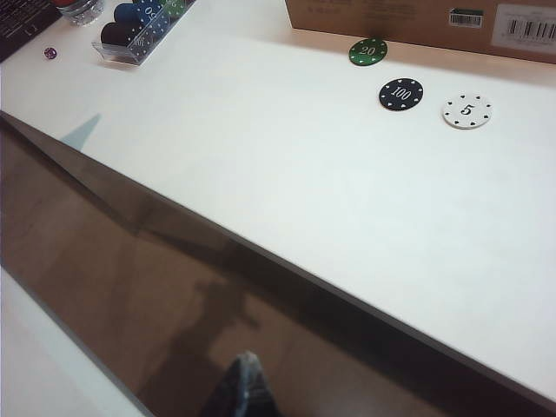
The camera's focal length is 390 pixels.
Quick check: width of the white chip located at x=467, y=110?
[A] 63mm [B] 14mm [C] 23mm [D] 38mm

D

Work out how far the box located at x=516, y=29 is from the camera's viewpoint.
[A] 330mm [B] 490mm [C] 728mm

A

